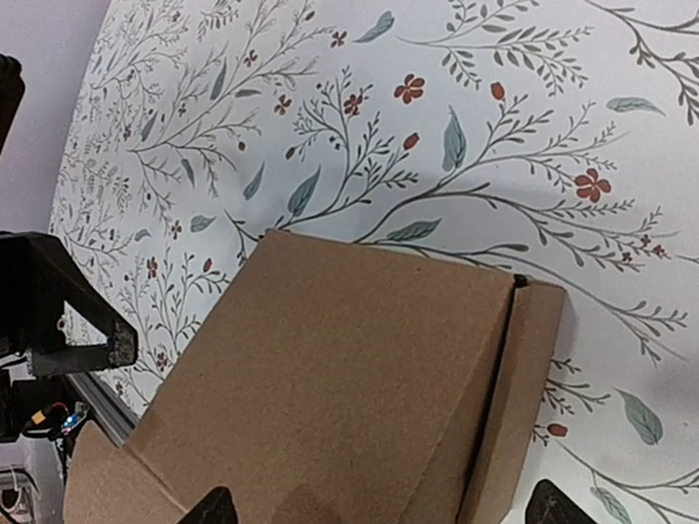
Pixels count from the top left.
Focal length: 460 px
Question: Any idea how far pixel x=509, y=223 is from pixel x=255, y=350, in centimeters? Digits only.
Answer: 11.6

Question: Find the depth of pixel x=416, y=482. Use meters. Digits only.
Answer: 0.101

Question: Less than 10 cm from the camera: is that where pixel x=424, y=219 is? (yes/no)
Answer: No

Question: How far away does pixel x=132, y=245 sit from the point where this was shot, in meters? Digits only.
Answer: 0.389

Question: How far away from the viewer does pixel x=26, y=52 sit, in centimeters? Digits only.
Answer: 51.6

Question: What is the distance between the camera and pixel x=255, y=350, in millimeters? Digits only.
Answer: 147

